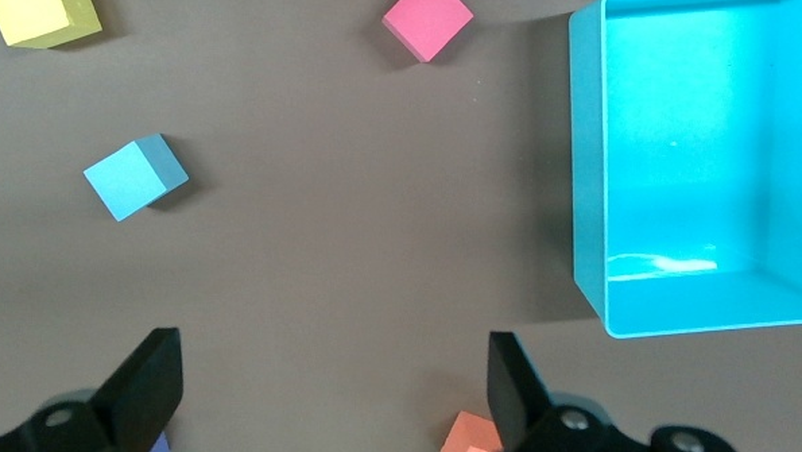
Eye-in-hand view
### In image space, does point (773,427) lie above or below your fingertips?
Point (773,427) appears below the fingertips in the photo.

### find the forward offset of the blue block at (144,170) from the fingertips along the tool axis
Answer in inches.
The fingertips would draw level with the blue block at (144,170) after a forward move of 13.1 inches.

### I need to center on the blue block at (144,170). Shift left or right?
To reach the blue block at (144,170), the hand has to go left.

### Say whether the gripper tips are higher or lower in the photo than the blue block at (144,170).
The gripper tips are lower in the photo.

